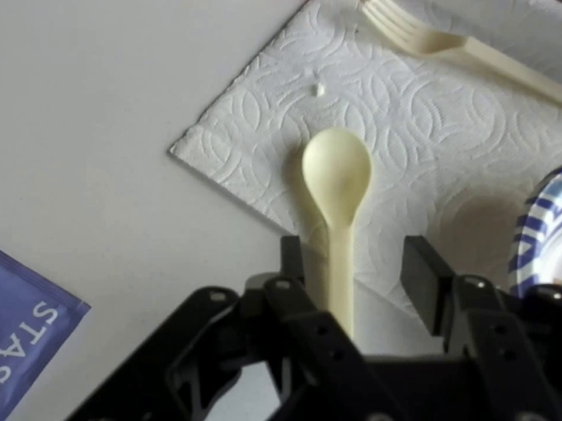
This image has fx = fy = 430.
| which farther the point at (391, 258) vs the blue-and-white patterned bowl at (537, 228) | point at (391, 258) |
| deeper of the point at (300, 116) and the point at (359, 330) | point at (300, 116) |
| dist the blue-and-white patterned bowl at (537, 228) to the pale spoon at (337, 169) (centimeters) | 9.4 |
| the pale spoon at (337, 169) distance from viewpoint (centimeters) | 22.5 |
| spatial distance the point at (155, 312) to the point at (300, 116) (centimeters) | 12.7 |
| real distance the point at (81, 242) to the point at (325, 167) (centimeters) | 12.8 |
